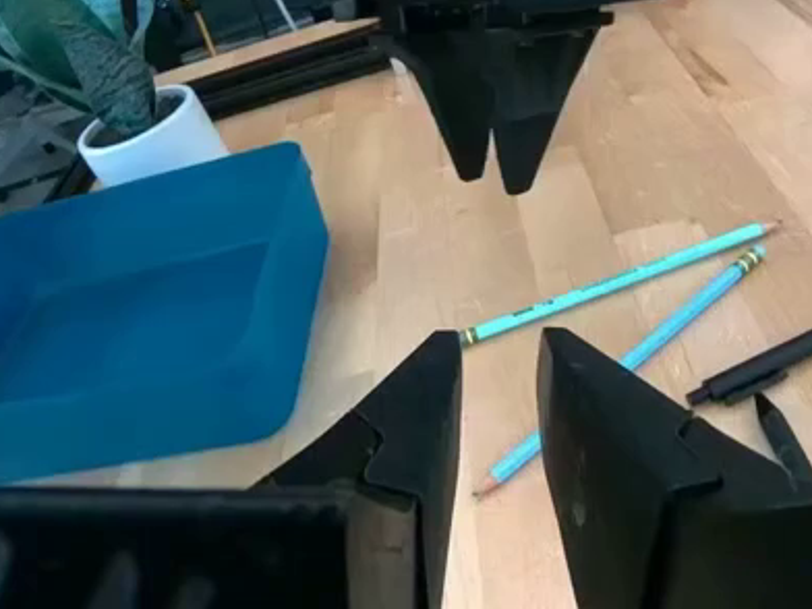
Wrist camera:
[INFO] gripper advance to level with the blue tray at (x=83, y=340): 300 millimeters
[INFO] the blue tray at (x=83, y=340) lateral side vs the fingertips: left
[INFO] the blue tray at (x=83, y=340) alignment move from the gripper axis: left by 250 millimeters, then down by 158 millimeters
